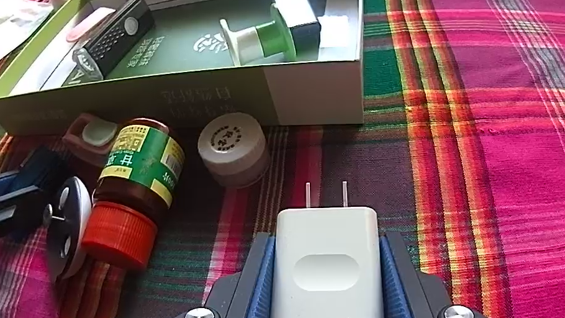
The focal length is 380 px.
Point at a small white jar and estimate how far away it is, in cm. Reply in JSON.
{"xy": [233, 157], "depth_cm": 14.2}
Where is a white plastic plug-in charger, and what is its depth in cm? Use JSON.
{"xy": [328, 272], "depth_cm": 10.7}
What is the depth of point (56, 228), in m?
0.132
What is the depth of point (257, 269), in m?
0.098
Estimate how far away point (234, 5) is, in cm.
25.4
